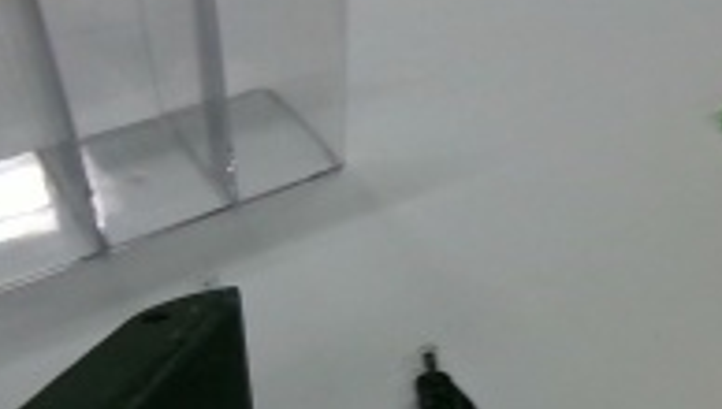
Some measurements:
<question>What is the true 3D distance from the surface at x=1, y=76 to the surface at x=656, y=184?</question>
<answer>My estimate is 210 millimetres.</answer>
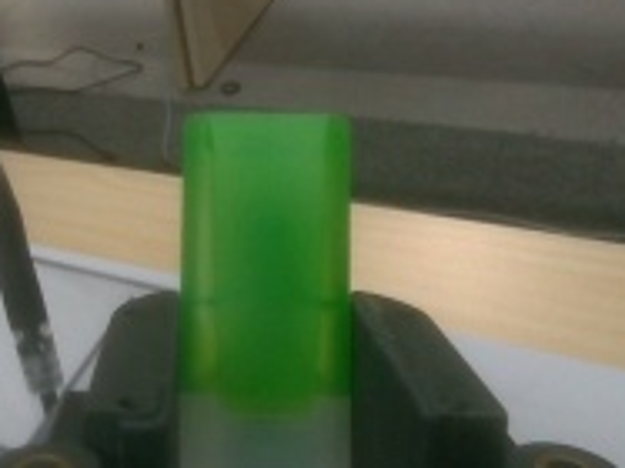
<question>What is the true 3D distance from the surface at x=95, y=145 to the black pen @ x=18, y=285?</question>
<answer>My estimate is 1527 millimetres.</answer>
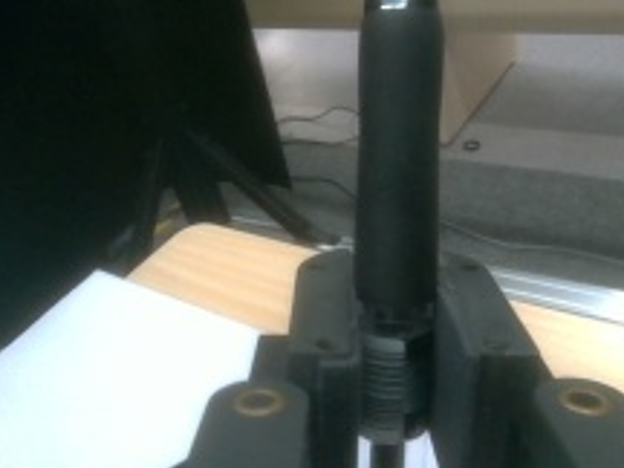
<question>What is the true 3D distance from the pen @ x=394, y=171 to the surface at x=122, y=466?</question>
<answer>My estimate is 304 millimetres.</answer>
